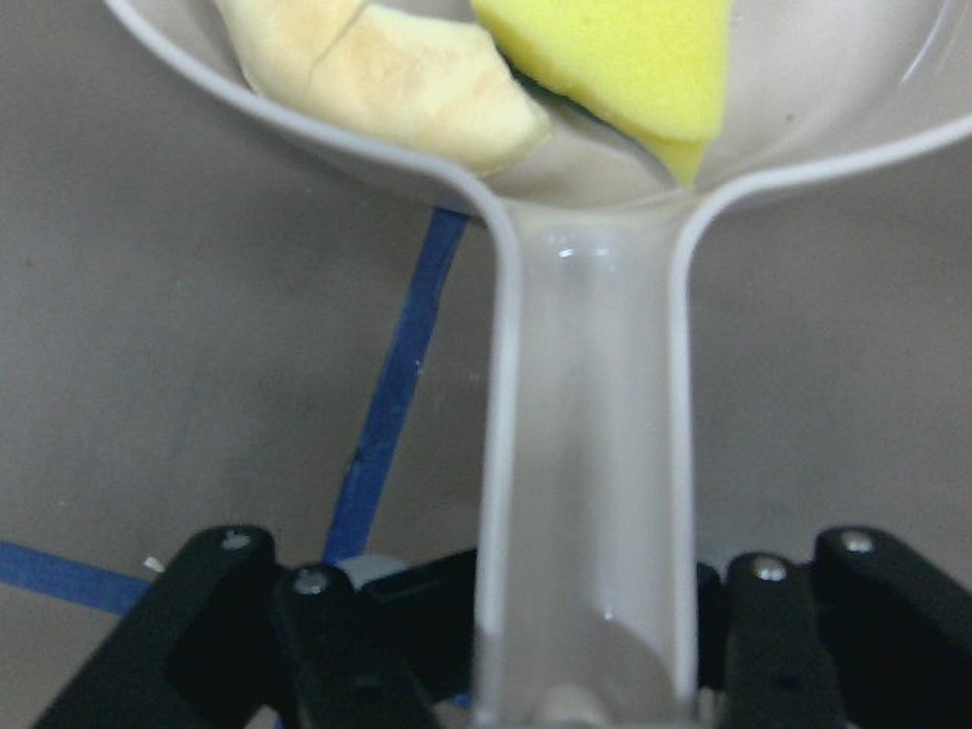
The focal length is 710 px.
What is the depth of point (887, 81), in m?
0.189
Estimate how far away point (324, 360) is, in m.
0.196
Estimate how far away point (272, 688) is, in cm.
10.8
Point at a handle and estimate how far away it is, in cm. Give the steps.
Pixel: (585, 593)
Opposite edges: (488, 460), (690, 460)
Size in pixels = 690 - 488 = 202 px
True size ~ 3.4 cm
Distance = focal length * true size / size in pixels = 710 * 3.4 / 202 = 12.0 cm
